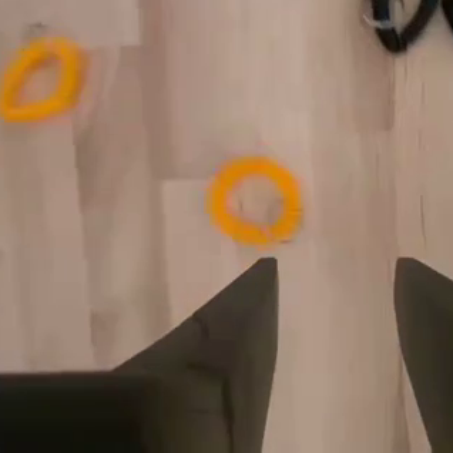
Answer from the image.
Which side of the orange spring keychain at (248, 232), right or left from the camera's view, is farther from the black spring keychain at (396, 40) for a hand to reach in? left
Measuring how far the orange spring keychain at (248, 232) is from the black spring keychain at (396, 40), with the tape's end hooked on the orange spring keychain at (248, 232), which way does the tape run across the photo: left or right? right
